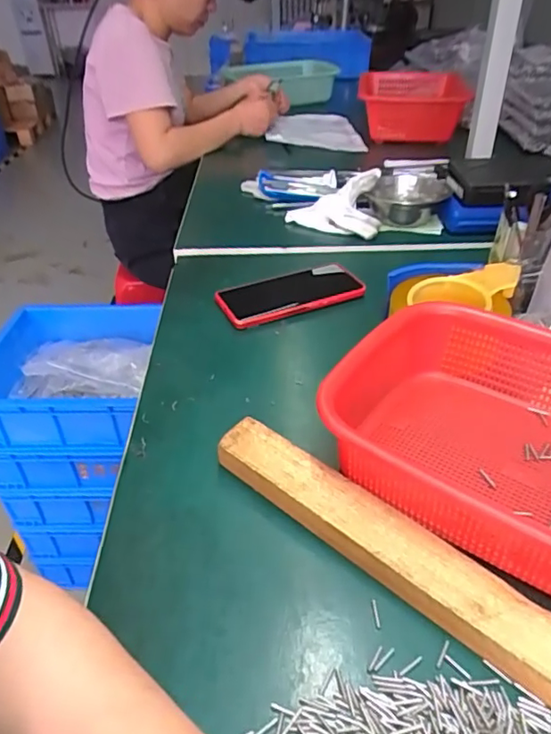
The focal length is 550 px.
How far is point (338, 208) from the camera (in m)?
0.774
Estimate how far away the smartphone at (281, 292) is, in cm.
65.0
